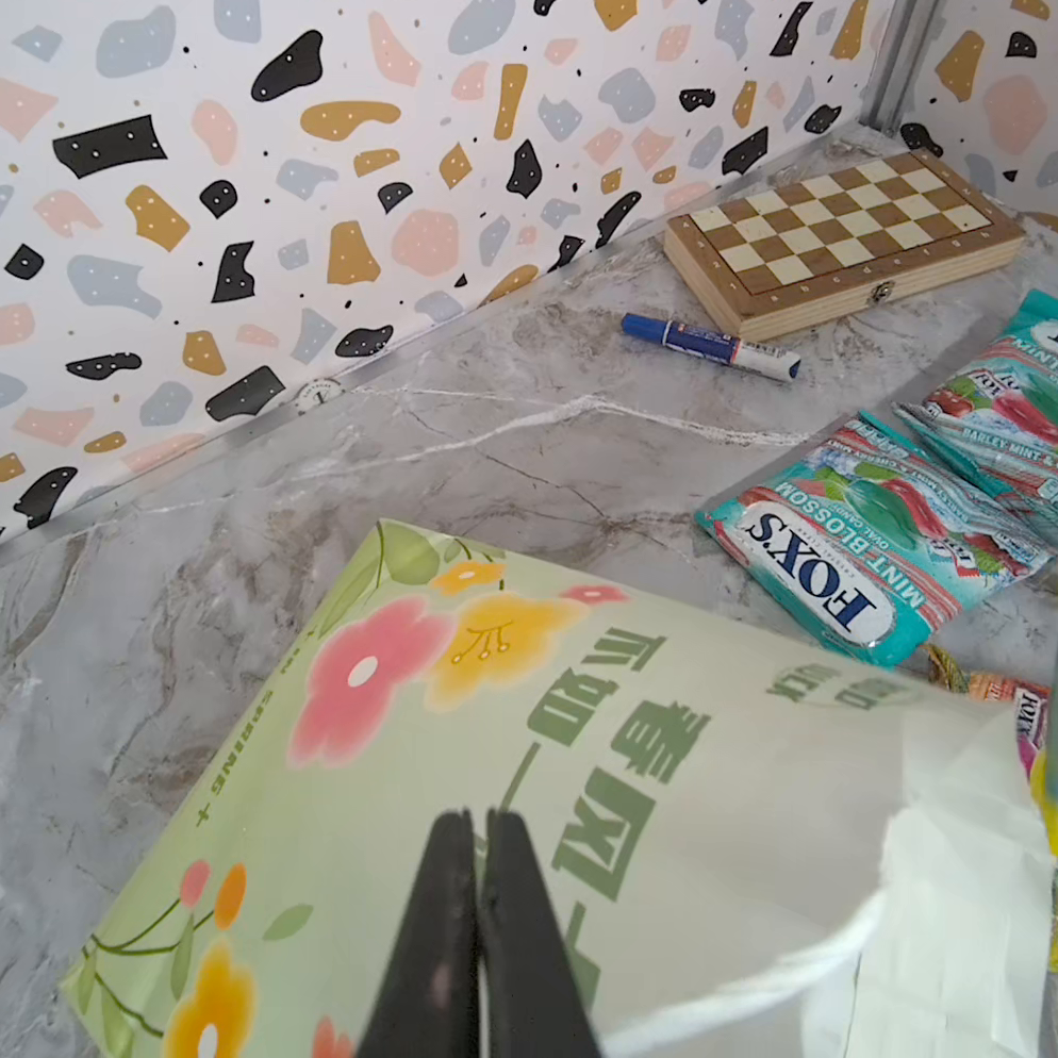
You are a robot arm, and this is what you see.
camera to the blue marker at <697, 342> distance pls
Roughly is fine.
Approximately 52 centimeters

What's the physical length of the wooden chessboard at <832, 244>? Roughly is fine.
Approximately 25 centimeters

